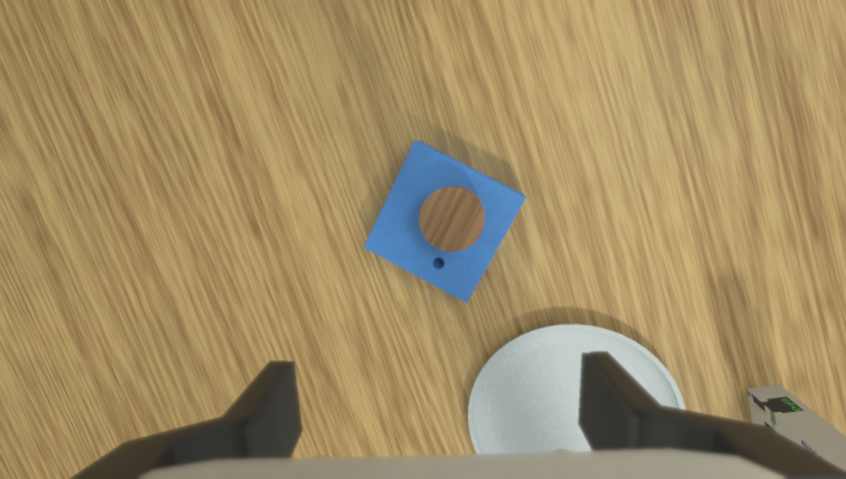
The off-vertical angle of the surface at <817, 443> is 0 deg.
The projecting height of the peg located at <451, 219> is 1.8 cm.
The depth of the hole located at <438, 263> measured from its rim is 1.4 cm.
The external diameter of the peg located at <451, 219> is 4.0 cm.
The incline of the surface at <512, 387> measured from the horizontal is 0 deg.
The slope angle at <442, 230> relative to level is 0 deg.
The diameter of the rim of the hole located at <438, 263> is 0.8 cm.
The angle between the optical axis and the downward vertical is 14 deg.
